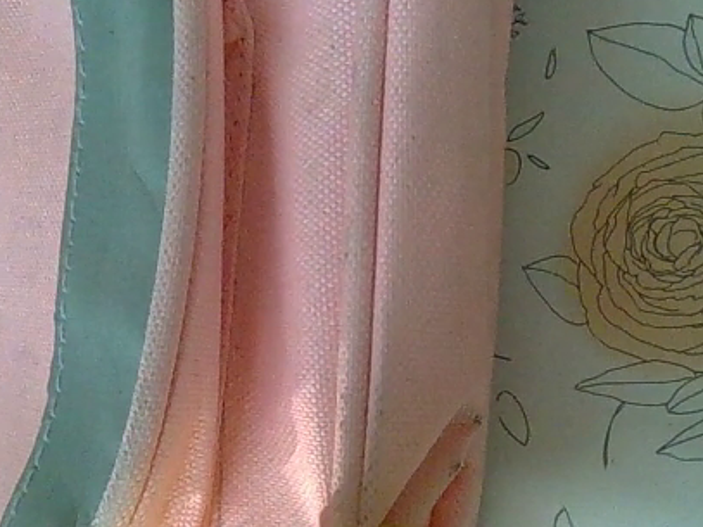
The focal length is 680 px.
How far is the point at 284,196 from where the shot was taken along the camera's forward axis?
0.307 feet

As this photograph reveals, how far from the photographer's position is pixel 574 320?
125mm

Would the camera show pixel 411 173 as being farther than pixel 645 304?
No

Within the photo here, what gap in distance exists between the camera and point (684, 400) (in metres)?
0.113

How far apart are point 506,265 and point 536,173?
0.019 m

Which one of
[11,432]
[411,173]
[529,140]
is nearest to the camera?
[411,173]

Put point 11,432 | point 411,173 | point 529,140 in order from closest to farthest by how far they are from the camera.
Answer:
1. point 411,173
2. point 11,432
3. point 529,140

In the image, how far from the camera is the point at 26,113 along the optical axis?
118 mm

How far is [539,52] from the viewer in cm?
13.7

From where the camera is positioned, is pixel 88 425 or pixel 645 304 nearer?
pixel 88 425

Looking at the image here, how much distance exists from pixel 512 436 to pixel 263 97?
78 millimetres

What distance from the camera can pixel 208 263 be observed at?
0.308 feet

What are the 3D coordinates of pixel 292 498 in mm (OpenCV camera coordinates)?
(-8, 32, 90)

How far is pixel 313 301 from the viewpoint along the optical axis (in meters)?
0.089

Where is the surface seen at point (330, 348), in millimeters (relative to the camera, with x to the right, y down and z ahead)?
(-3, 11, 87)

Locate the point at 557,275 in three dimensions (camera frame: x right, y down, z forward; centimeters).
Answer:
(3.9, 0.2, 12.9)

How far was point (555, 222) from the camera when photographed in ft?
0.428

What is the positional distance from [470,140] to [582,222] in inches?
1.72

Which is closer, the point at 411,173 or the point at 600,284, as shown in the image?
the point at 411,173

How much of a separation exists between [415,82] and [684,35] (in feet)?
0.214

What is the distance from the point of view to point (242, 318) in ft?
0.316
